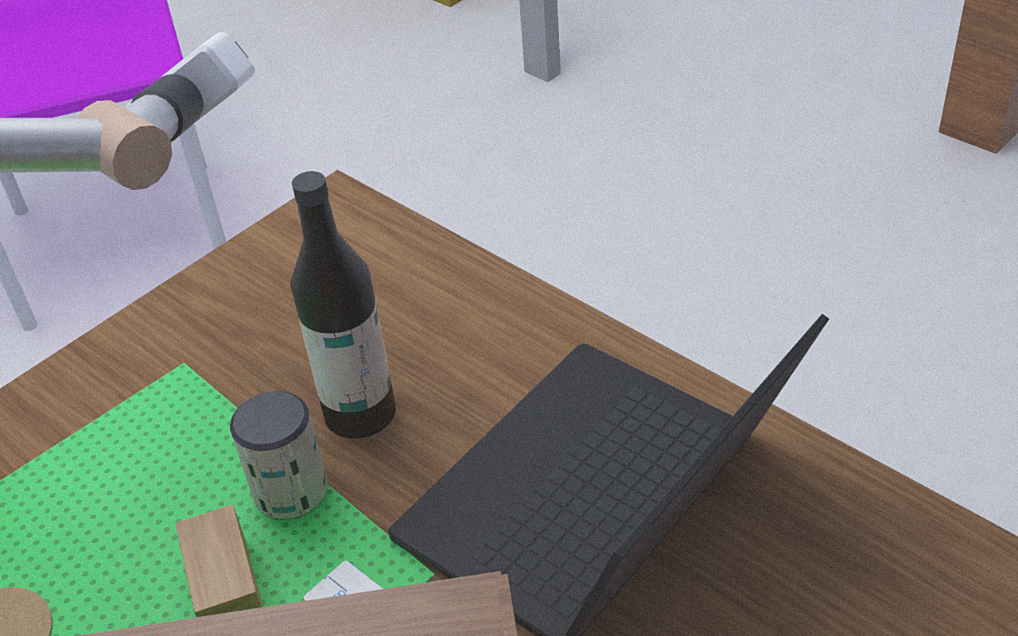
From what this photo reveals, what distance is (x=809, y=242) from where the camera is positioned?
93.95 inches

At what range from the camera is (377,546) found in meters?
1.18

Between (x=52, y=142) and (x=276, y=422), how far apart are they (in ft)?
1.03

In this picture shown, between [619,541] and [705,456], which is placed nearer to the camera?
[705,456]

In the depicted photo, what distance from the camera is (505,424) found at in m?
1.26

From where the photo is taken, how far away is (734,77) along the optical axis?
2817 millimetres

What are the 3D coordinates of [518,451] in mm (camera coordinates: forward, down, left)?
(1237, 132, -10)

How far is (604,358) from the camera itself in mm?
1323

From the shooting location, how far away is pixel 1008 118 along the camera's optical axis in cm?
249.2

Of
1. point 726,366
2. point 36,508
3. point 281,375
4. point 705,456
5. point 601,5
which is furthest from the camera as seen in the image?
point 601,5

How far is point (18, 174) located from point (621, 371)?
1.90m

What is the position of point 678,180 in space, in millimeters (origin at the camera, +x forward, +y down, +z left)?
(2556, -282, -347)

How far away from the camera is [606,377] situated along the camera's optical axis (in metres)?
1.30

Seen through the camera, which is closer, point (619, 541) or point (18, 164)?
point (18, 164)

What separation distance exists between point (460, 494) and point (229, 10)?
231.9cm

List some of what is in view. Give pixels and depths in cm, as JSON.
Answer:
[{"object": "bottle", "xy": [339, 319], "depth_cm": 117.0}, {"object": "block", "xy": [218, 563], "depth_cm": 111.0}]

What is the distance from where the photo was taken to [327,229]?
1.13 metres

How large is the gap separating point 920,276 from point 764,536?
1.28 meters
